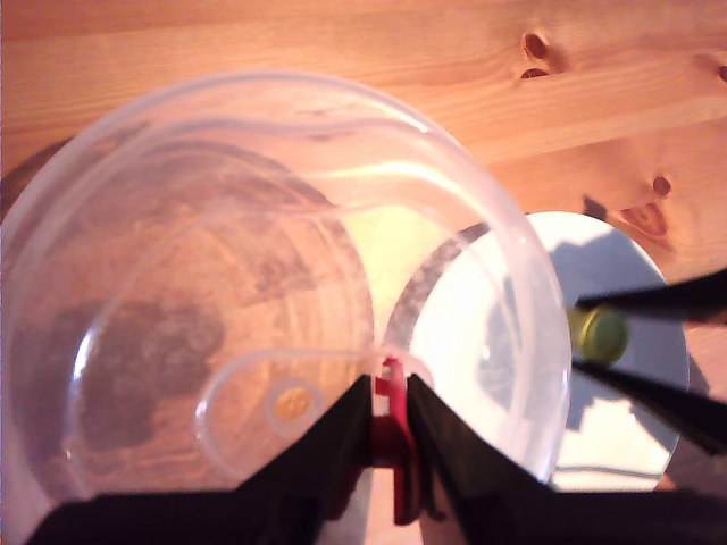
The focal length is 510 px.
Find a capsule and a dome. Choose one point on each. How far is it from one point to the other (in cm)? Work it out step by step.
Capsule: at (598, 332), depth ≈ 25.6 cm
Dome: at (262, 284), depth ≈ 26.4 cm
Offset across the image ≈ 17.0 cm
Depth offset = 26.4 - 25.6 = 0.8 cm
Distance = sqrt(offset across the image^2 + depth offset^2) = sqrt(17.0^2 + 0.8^2) = 17.0 cm
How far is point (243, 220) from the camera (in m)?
0.261
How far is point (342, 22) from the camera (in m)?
0.280
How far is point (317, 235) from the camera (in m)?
0.277
